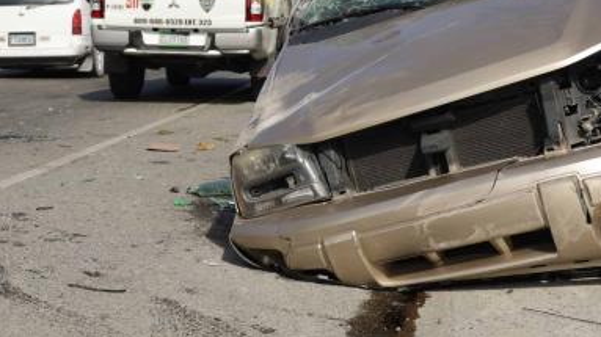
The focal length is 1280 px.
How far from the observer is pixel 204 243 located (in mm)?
5999

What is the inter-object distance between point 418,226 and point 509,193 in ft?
1.11

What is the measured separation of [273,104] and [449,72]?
0.84 m

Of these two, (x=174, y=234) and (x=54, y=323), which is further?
(x=174, y=234)

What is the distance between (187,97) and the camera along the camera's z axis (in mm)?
15659

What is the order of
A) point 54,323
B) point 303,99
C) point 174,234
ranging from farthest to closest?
point 174,234 > point 303,99 > point 54,323

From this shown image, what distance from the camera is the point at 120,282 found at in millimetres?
5108

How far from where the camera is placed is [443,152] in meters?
4.83

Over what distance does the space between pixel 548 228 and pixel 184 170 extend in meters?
4.39

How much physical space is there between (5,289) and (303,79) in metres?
1.53

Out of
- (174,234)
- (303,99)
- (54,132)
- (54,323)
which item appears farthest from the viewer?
(54,132)

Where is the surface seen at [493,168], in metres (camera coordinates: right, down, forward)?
(0.69, 0.00, 4.68)

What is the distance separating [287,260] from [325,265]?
174 millimetres

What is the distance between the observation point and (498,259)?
15.4 feet

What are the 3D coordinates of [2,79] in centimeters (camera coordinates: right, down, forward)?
(-457, -137, 1927)

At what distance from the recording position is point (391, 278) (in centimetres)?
485

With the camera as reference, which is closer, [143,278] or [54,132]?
[143,278]

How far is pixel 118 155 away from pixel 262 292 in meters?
4.55

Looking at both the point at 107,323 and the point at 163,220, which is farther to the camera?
the point at 163,220

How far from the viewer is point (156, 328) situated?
441 centimetres

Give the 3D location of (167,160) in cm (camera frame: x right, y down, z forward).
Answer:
(-95, -5, 911)

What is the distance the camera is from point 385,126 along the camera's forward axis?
193 inches

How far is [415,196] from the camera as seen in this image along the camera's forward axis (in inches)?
185
